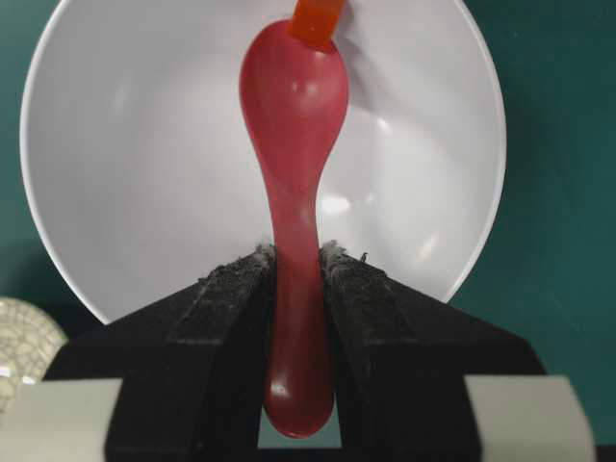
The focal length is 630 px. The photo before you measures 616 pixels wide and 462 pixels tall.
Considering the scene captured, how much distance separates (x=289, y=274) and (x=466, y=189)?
0.083 metres

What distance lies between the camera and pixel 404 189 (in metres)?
0.239

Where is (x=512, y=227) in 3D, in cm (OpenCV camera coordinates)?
(8.9, -0.5, 26.8)

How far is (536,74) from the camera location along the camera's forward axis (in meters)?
0.257

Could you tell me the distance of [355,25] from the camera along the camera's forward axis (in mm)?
230

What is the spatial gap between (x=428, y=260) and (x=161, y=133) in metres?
0.112

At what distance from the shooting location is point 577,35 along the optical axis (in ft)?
0.835

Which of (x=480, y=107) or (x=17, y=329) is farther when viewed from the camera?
(x=17, y=329)

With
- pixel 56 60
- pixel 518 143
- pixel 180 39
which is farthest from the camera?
pixel 518 143

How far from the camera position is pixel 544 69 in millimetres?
257

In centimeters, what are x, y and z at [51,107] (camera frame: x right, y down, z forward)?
(-8.1, -4.2, 20.0)

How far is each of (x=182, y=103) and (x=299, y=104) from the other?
8.1 cm

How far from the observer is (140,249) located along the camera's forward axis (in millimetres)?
228

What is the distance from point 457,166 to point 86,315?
0.547ft

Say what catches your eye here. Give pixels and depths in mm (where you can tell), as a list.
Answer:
- spoon (294, 106): 176 mm
- red block (316, 20)
- bowl (145, 145): 237 mm

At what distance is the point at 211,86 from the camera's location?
0.243 metres

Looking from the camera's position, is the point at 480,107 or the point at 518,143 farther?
the point at 518,143

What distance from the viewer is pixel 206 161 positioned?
24.8cm
